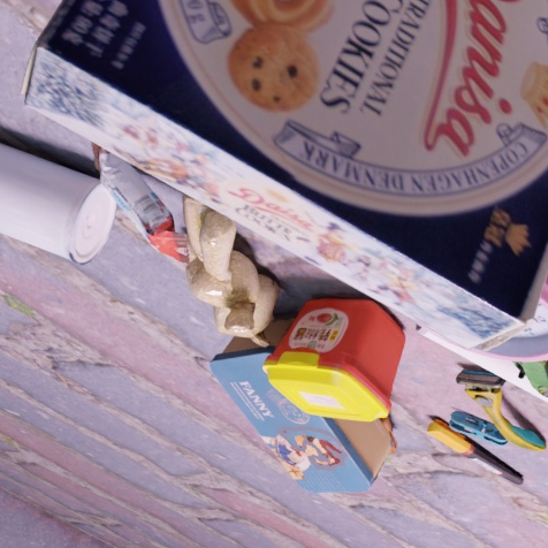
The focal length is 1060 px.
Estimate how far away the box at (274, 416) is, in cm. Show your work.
Edge pixels: (231, 339), (374, 481)
Actual size: about 17.5 cm
Size in the image = sqrt((374 - 231)^2 + (481 - 339)^2) = 202 px
Distance = focal length * actual size / size in the image = 1060 * 17.5 / 202 = 91.8 cm
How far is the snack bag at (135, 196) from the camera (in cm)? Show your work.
Edge pixels: (96, 144), (184, 262)
Actual size: about 10.5 cm
Size in the image = sqrt((184 - 96)^2 + (262 - 144)^2) = 147 px
Distance = focal length * actual size / size in the image = 1060 * 10.5 / 147 = 75.7 cm
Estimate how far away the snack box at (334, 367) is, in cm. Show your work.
Edge pixels: (265, 360), (400, 359)
Actual size: about 10.5 cm
Size in the image = sqrt((400 - 265)^2 + (360 - 359)^2) = 135 px
Distance = focal length * actual size / size in the image = 1060 * 10.5 / 135 = 82.4 cm
